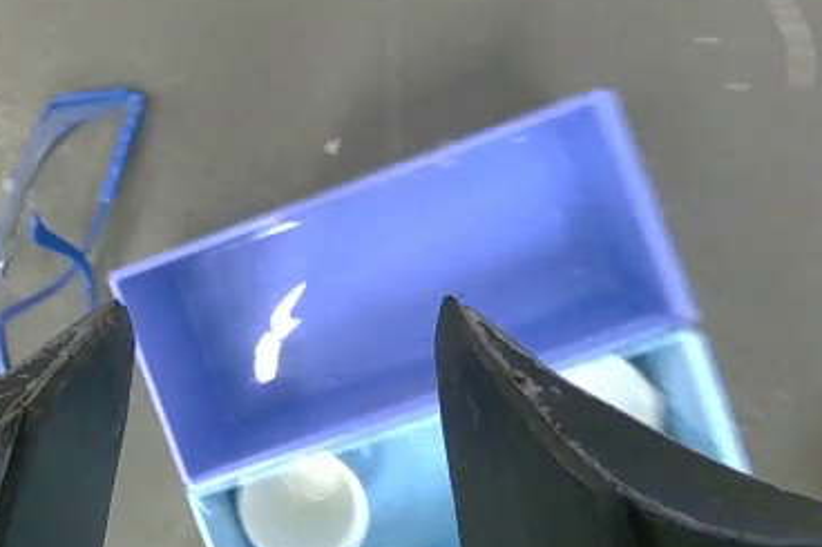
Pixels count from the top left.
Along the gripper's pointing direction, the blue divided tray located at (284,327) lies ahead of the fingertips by 0.11 meters.
